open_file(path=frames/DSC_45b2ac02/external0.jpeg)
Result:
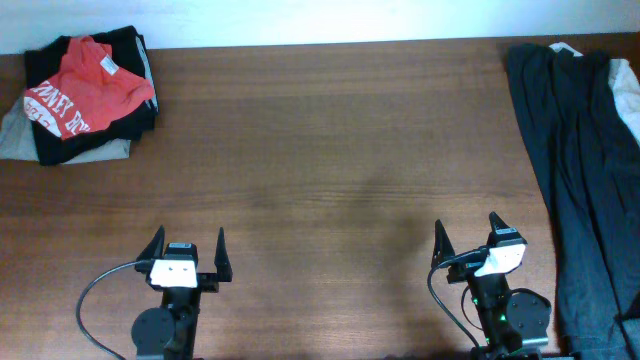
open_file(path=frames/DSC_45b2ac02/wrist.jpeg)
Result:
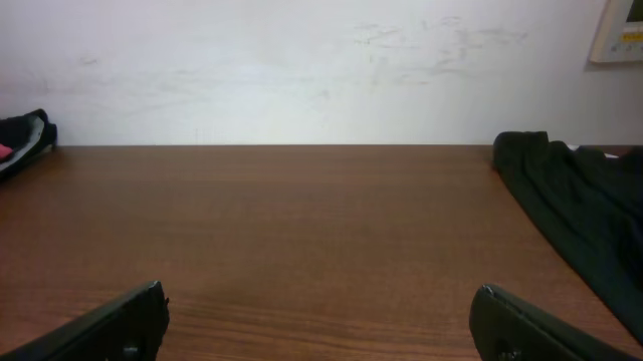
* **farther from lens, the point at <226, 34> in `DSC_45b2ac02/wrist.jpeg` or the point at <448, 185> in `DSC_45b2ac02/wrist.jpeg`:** point at <226, 34> in `DSC_45b2ac02/wrist.jpeg`
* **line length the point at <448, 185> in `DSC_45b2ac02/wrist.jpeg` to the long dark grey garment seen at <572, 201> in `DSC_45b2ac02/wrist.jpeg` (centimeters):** 15.0
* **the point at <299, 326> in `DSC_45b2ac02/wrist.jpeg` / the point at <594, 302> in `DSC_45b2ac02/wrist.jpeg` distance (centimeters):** 26.4
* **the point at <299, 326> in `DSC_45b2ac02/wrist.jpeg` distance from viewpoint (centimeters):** 28.5
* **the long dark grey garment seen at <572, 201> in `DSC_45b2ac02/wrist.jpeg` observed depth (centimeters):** 41.1
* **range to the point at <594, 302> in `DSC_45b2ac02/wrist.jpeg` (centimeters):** 28.8
